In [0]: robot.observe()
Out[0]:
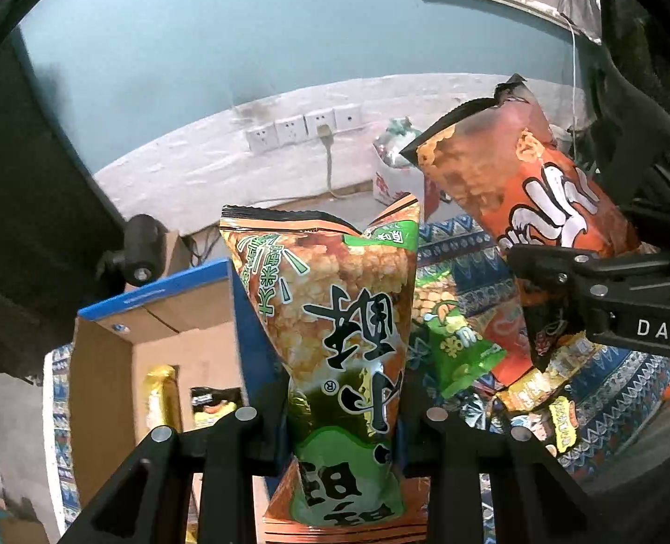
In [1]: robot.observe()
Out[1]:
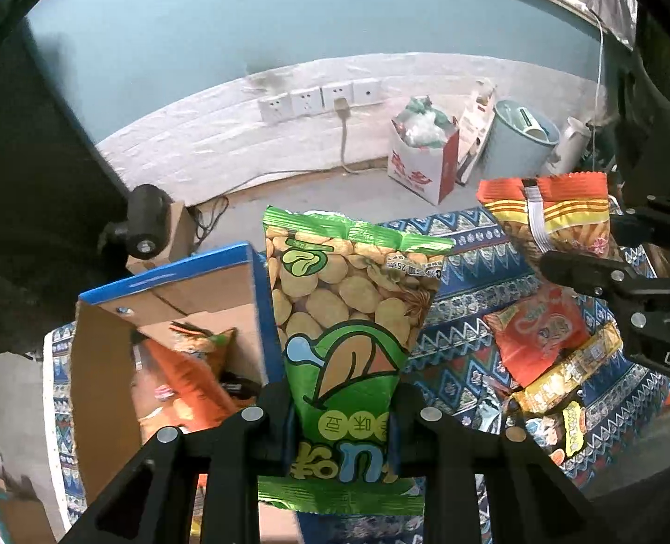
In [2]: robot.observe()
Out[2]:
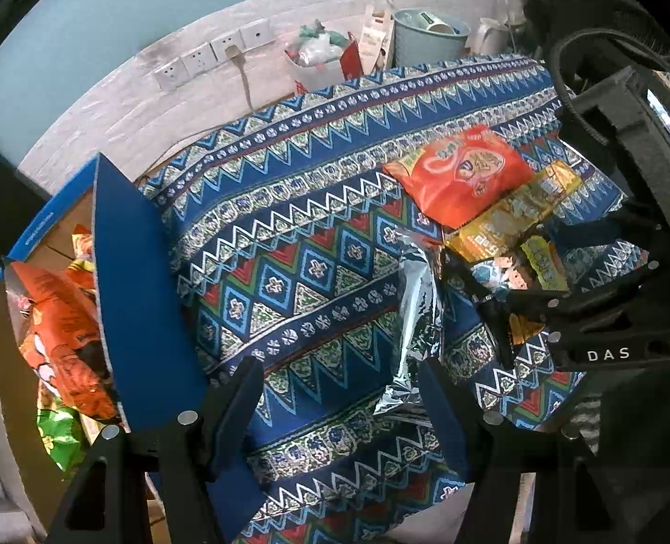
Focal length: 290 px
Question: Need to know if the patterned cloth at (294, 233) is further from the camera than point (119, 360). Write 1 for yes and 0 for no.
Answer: 1

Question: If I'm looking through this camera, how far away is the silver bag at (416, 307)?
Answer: 7.2 inches

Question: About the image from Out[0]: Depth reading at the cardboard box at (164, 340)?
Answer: 12.8 inches

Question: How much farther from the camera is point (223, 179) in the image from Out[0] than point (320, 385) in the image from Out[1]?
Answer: 28.1 inches

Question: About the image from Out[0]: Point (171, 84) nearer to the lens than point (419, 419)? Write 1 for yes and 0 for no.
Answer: 0

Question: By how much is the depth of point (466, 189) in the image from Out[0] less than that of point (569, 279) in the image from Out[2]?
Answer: 2.3 inches

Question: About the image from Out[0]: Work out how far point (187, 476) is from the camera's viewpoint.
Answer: 2.3 inches

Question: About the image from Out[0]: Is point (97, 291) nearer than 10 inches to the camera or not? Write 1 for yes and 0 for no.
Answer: 0

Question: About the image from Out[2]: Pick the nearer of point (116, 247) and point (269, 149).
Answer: point (116, 247)

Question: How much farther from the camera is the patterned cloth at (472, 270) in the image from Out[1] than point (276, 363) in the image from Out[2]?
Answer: 5.2 inches

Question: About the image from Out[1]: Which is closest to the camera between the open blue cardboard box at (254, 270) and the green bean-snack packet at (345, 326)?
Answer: the green bean-snack packet

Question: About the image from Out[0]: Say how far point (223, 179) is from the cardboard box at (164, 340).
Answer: 24.1 inches

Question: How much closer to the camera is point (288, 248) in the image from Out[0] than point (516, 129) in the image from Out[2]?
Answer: 7.7 inches

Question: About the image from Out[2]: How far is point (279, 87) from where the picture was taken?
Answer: 29.6 inches

